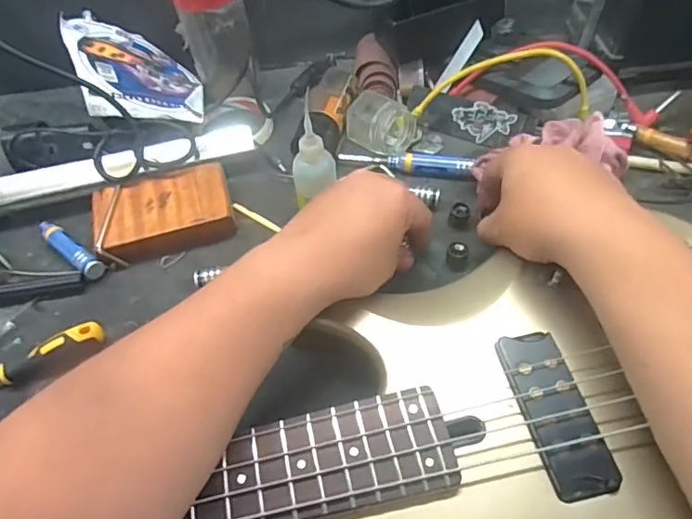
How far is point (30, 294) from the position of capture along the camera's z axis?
0.461m

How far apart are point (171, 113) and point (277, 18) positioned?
18.1 cm

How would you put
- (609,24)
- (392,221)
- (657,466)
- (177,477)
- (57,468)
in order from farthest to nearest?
1. (609,24)
2. (392,221)
3. (657,466)
4. (177,477)
5. (57,468)

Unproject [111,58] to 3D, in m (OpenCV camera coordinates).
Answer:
(-0.235, -0.199, 0.545)

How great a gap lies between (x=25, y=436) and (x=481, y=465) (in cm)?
24.7

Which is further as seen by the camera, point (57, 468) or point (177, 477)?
point (177, 477)

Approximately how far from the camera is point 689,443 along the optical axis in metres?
0.262

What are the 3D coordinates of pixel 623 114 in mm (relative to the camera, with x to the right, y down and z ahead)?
(286, -147, 546)

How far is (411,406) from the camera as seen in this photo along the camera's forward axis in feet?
1.064

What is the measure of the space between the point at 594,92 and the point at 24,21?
23.15 inches

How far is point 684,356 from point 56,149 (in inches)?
22.45

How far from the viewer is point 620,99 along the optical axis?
1.760 feet

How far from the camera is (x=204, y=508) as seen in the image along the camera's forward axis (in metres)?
0.294

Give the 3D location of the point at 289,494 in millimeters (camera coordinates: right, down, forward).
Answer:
(-33, 137, 296)

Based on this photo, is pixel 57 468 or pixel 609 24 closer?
pixel 57 468

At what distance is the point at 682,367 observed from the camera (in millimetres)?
267

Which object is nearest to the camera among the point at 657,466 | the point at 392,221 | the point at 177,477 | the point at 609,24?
the point at 177,477

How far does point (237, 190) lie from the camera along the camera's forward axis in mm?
527

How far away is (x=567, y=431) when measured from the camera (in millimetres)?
310

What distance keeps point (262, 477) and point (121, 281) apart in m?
0.253

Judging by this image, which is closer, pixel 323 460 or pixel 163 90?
pixel 323 460

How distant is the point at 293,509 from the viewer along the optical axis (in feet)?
0.953
